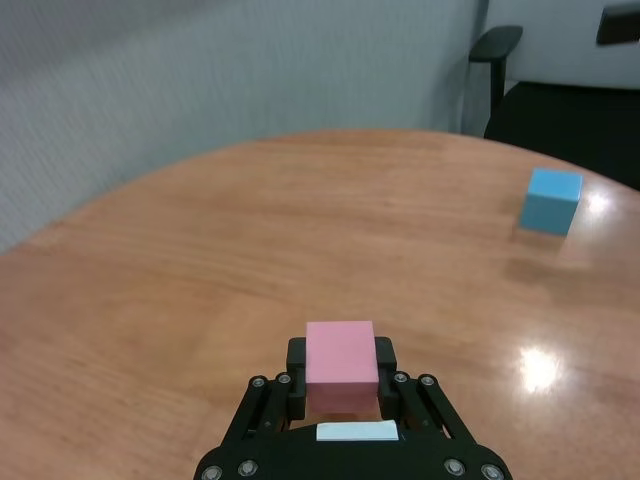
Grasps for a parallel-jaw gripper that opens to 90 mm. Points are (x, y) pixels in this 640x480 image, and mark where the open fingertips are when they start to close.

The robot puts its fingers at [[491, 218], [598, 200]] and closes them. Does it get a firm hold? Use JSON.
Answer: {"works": true}

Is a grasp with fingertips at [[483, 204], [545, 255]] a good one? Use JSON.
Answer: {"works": false, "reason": "slips"}

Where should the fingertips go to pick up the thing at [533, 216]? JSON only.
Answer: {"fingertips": [[506, 203], [591, 219]]}

